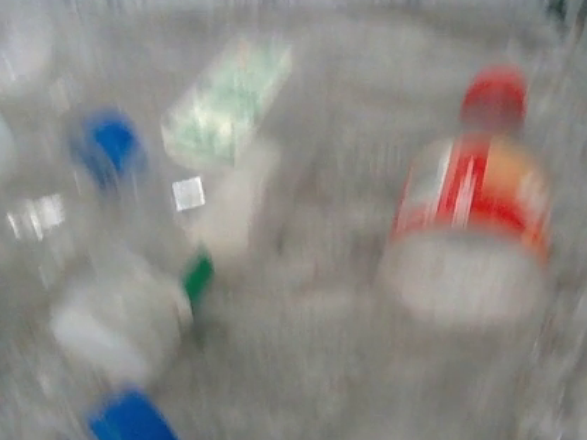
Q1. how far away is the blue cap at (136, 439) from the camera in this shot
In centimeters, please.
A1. 15.4 centimeters

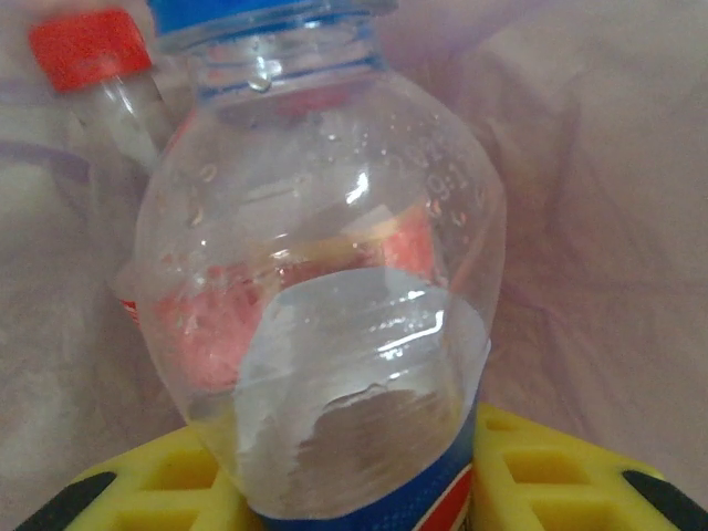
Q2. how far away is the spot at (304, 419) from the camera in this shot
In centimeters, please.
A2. 5.6 centimeters

